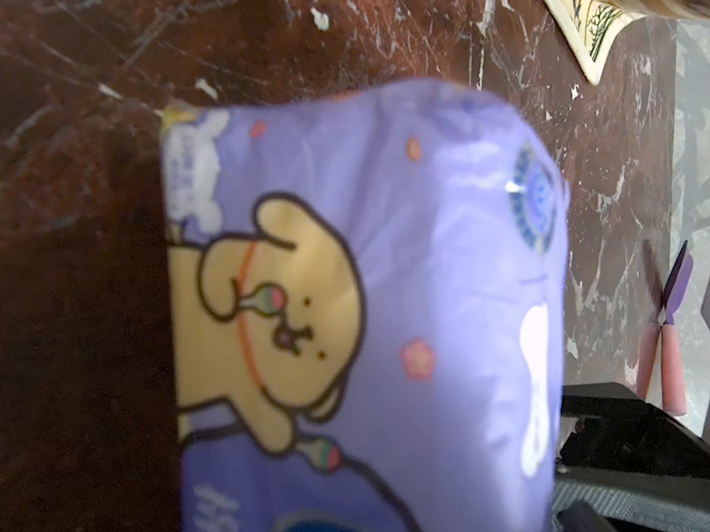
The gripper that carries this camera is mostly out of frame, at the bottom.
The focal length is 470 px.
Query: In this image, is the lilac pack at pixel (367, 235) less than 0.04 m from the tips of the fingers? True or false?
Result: False
